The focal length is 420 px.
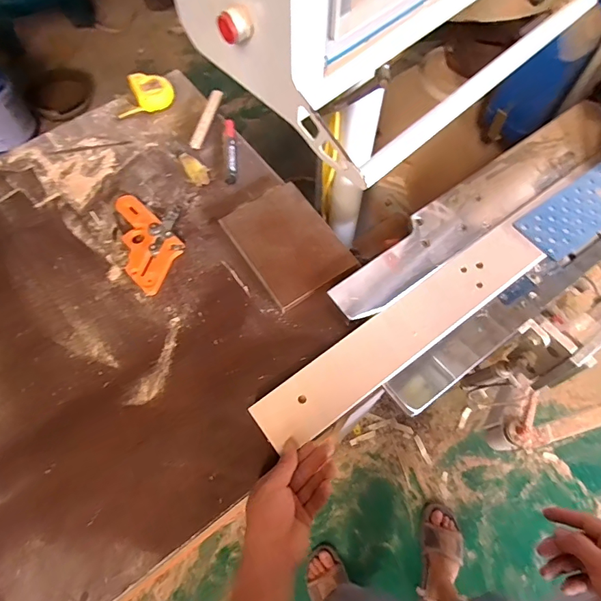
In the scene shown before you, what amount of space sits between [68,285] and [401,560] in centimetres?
117.5

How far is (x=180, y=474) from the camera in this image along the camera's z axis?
550 millimetres

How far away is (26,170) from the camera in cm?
74.7

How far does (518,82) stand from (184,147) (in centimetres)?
71.2

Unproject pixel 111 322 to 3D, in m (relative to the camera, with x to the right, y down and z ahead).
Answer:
(-0.281, 0.033, 0.630)

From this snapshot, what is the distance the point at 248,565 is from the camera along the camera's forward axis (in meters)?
0.435

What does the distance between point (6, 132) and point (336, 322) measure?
1899 millimetres

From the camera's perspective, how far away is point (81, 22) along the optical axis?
218.1 centimetres

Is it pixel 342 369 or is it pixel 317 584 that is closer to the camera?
pixel 342 369

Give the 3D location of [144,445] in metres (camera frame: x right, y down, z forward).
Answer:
(-0.206, 0.192, 0.561)

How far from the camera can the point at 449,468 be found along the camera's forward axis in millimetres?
1335

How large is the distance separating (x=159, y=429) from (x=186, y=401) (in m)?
0.048

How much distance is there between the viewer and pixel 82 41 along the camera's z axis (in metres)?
2.080

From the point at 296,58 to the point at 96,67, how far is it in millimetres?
2157

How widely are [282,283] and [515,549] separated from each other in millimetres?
1162

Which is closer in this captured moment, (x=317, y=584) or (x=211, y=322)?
(x=211, y=322)

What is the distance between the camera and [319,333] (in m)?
0.624

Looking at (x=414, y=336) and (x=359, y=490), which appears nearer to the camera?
(x=414, y=336)

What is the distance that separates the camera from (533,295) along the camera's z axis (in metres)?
0.632

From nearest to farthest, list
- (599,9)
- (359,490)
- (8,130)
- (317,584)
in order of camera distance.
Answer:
(599,9)
(317,584)
(359,490)
(8,130)

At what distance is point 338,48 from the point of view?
40.1cm

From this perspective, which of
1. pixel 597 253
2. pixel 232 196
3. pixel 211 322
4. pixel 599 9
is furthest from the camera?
pixel 597 253

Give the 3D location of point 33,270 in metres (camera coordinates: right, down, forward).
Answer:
(-0.421, -0.047, 0.670)
